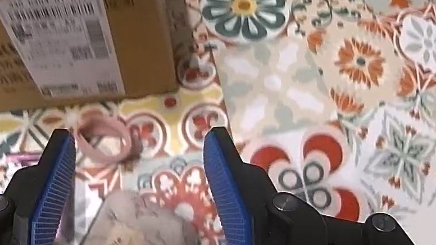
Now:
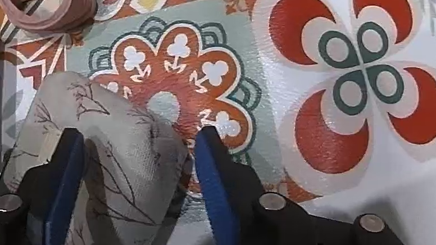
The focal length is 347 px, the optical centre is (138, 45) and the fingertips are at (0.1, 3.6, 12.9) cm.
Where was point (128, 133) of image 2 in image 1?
[170, 227]
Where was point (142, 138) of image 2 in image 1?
[178, 229]
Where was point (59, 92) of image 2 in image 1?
[122, 202]
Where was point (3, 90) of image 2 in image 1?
[75, 197]
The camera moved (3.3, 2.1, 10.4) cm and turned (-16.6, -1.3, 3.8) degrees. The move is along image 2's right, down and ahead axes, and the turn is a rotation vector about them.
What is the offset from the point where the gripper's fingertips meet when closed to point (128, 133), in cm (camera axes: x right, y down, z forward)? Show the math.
Same point in image 1: (170, 227)
Lens distortion: too large to triangulate
Depth by eye ≈ 11.4 cm
Right of the camera = (x - centre x) × depth / focal length = (128 - 138) × 11.4 / 347 = -0.3 cm
Down from the camera = (y - centre y) × depth / focal length = (133 - 45) × 11.4 / 347 = 2.9 cm
Offset = (right, down, depth) - fingertips = (-0.3, 2.9, 11.4) - (0.1, 3.6, 12.9) = (-0.4, -0.7, -1.5) cm
Between the fingers? maybe
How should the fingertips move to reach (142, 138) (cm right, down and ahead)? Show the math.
Same point in image 1: (178, 229)
Lens distortion: too large to triangulate
Depth by eye ≈ 11.1 cm
Right of the camera = (x - centre x) × depth / focal length = (142 - 138) × 11.1 / 347 = 0.1 cm
Down from the camera = (y - centre y) × depth / focal length = (138 - 45) × 11.1 / 347 = 3.0 cm
Offset = (right, down, depth) - fingertips = (0.1, 3.0, 11.1) - (0.1, 3.6, 12.9) = (0.0, -0.6, -1.8) cm
Between the fingers? maybe
